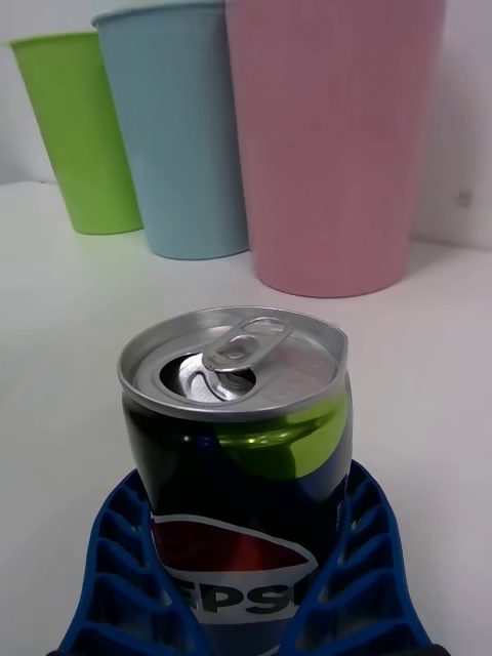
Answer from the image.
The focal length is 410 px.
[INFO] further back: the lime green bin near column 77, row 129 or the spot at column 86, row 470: the lime green bin near column 77, row 129
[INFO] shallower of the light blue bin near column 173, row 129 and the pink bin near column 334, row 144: the pink bin
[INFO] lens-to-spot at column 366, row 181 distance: 292 mm
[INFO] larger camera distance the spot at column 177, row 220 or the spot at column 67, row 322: the spot at column 177, row 220
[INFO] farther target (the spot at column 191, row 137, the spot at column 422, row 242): the spot at column 422, row 242
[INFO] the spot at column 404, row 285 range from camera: 353 mm
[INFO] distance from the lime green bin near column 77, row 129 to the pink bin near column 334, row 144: 341 mm
